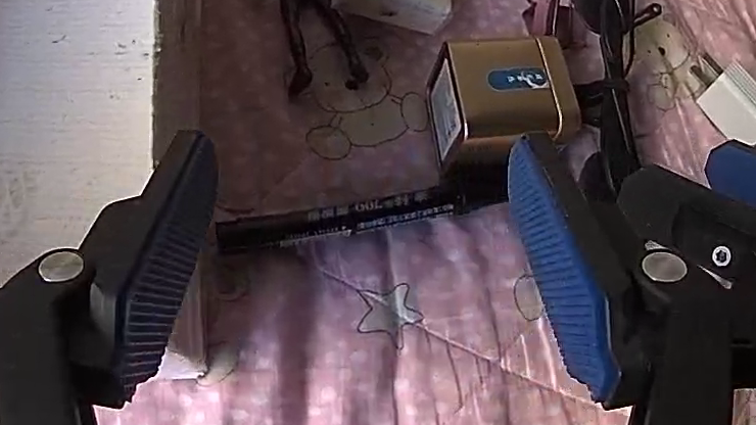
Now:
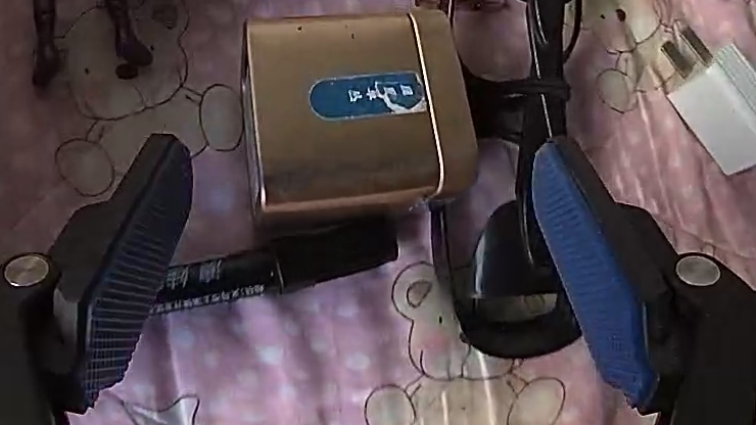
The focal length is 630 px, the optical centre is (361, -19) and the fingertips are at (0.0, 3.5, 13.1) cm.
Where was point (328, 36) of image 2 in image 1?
[493, 47]
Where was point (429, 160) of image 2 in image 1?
[553, 115]
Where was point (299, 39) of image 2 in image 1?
[478, 48]
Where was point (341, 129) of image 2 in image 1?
[505, 96]
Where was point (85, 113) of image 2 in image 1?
[328, 109]
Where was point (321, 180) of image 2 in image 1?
[495, 126]
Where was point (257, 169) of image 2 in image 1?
[452, 128]
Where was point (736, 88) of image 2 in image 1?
[746, 97]
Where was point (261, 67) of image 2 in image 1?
[459, 64]
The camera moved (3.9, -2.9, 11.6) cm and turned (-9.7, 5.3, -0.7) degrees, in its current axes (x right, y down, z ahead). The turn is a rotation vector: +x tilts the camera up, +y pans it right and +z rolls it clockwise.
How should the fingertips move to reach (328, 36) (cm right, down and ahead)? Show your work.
Match in image 1: (493, 47)
Lens distortion: small
Without the rotation = (493, 47) rotated by (9.7, -5.3, 0.7) degrees = (433, -59)
Disparity in x = 433 - 328 = 105 px
Pixels from centre = 433 - 361 = 72 px
Depth = (focal length * move right - pixels from centre * move ahead) / disparity = (630 * 3.9 - 72 * 11.6) / 105 = (2457 - 835.2) / 105 = 1621.8 / 105 = 15.4 cm
Right of the camera = (x - centre x) * depth / focal length = (328 - 361) * 15.4 / 630 = -0.8 cm
Down from the camera = (y - centre y) * depth / focal length = (36 - (-19)) * 15.4 / 630 = 1.3 cm
Offset = (right, down, depth) - fingertips = (-0.8, 1.3, 15.4) - (0.0, 3.5, 13.1) = (-0.8, -2.2, 2.3) cm
Is that point where the fingertips would close? no
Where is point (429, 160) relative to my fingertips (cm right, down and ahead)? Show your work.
Match in image 1: (553, 115)
Lens distortion: small
Without the rotation = (553, 115) rotated by (9.7, -5.3, 0.7) degrees = (487, 6)
Disparity in y = 6 - 160 = -154 px
Pixels from centre = 6 - (-19) = 25 px
Depth = (focal length * move down - pixels from centre * move ahead) / disparity = (630 * (-2.9) - 25 * 11.6) / (-154) = (-1827 - 290) / (-154) = -2117 / (-154) = 13.7 cm
Right of the camera ≈ 1.5 cm
Down from the camera ≈ 4.1 cm
Offset = (right, down, depth) - fingertips = (1.5, 4.1, 13.7) - (0.0, 3.5, 13.1) = (1.5, 0.6, 0.6) cm
Is that point where the fingertips would close? maybe
